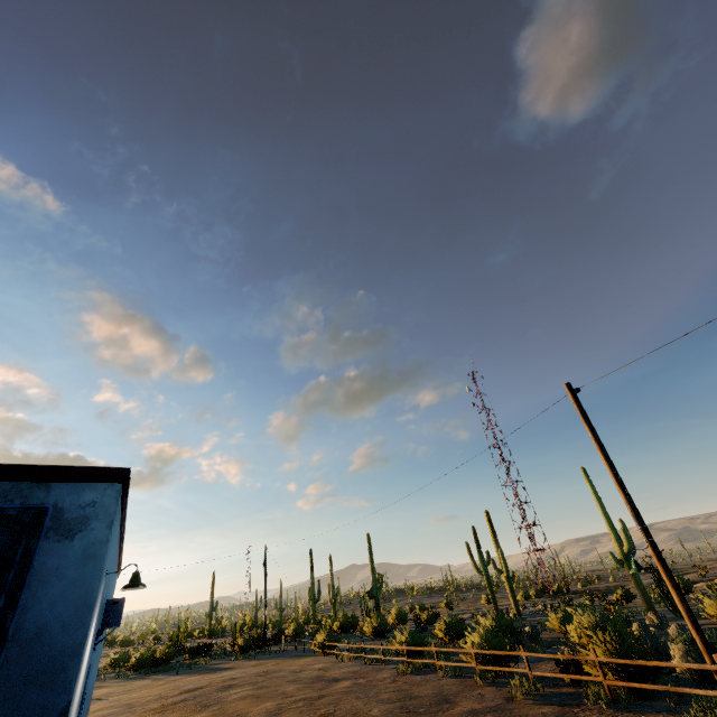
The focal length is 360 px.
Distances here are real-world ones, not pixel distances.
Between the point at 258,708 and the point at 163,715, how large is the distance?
4.64 metres

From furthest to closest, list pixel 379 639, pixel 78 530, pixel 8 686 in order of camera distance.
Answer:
1. pixel 379 639
2. pixel 78 530
3. pixel 8 686

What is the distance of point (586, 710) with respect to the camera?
27.8 ft

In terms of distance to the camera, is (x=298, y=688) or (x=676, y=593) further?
(x=298, y=688)

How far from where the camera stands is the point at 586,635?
41.1 ft

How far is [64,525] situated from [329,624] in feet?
160

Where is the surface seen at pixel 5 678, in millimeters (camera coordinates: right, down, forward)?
(-4529, 4098, 4594)

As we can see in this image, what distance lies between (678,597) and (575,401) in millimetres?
4975

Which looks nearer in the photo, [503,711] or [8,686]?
[8,686]

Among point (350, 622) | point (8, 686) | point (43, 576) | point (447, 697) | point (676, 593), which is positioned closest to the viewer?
point (8, 686)

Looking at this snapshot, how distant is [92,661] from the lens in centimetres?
839

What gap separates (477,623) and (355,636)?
1179 centimetres

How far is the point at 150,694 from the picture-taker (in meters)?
18.9

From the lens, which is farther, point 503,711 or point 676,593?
point 503,711

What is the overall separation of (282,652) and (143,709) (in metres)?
19.3

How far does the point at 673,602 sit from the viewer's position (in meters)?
24.7

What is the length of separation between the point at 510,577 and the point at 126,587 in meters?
40.4

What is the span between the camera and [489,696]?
35.3 ft

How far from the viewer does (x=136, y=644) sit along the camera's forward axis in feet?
241

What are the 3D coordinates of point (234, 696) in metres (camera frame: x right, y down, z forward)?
(-5.17, 14.10, 14.96)

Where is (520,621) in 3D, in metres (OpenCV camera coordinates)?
(14.83, 24.07, 32.84)

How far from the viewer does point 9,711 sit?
4.47m

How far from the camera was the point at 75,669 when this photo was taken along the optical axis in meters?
4.91
